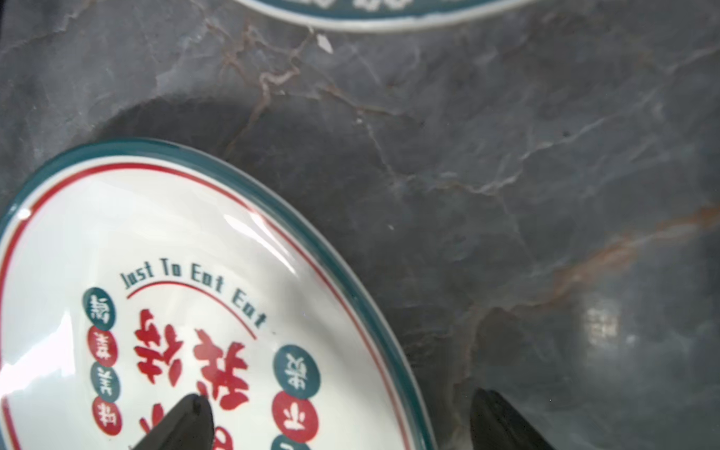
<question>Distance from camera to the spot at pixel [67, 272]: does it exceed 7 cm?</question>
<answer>yes</answer>
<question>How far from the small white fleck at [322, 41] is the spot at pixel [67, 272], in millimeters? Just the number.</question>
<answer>147</answer>
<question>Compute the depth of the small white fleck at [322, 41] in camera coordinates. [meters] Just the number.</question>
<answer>0.105</answer>
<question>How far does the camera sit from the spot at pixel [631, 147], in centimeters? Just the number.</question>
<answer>8.9</answer>
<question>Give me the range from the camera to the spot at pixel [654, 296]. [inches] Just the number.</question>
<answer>3.7</answer>
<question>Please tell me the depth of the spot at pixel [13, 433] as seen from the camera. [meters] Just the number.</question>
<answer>0.161</answer>
